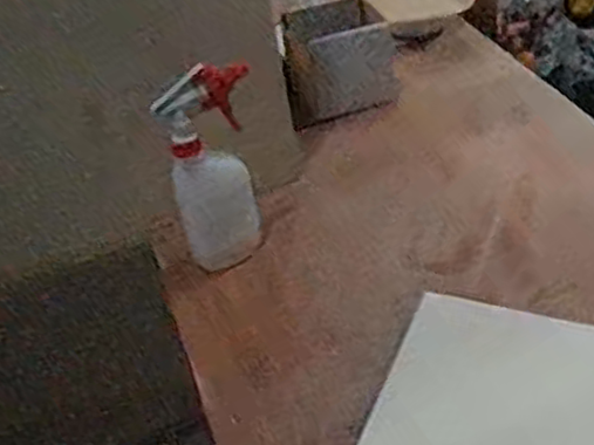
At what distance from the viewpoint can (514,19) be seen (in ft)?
4.721

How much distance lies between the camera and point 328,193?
43.33 inches

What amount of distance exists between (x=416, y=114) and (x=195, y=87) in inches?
19.22

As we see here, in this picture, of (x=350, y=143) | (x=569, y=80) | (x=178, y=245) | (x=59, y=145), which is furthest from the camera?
(x=569, y=80)

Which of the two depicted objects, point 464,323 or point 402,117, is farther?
point 402,117

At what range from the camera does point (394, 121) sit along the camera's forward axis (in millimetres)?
1154

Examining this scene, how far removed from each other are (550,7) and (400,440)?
37.76 inches

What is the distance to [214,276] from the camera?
900mm

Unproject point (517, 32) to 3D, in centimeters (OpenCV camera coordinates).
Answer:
(39.4, -34.1, 145.4)

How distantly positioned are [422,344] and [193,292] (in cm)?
27.3

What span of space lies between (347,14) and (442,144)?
24.2cm

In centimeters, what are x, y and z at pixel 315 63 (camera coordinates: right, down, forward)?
(2.7, -22.9, 117.8)

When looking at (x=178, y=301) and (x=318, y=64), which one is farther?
(x=318, y=64)

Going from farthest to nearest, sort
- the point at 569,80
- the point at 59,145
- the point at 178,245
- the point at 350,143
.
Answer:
the point at 569,80, the point at 350,143, the point at 178,245, the point at 59,145

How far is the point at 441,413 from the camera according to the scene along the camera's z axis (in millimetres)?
746

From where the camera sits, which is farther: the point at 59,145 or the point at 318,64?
the point at 318,64

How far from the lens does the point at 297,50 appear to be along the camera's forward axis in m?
1.137

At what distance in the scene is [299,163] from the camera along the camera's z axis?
1082mm

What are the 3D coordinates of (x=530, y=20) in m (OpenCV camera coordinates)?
(0.414, -0.359, 1.443)

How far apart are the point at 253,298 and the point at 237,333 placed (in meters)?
0.044

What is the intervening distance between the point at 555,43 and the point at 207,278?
735mm

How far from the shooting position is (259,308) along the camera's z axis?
0.913m

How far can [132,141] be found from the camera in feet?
2.612
